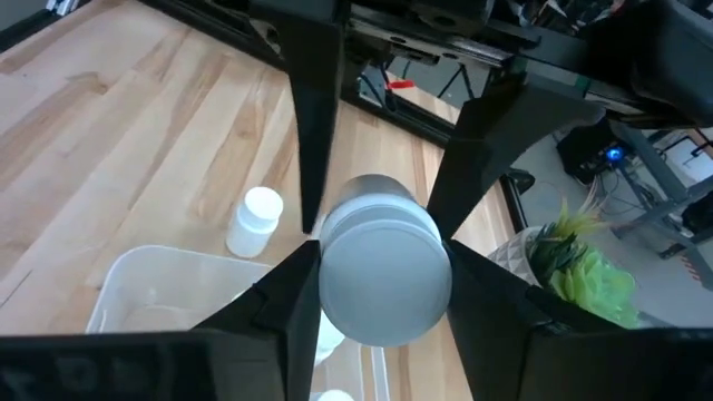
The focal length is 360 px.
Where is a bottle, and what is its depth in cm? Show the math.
Location: (256, 216)
Edge pixels: (234, 212), (273, 232)
Apparent size = sqrt((273 - 234)^2 + (232 - 212)^2) = 44 px
True size ≈ 3.9 cm
Distance = focal length * true size / apparent size = 360 * 3.9 / 44 = 31.9 cm
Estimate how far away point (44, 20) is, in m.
0.424
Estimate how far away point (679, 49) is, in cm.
10.8
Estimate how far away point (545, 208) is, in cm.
271.1
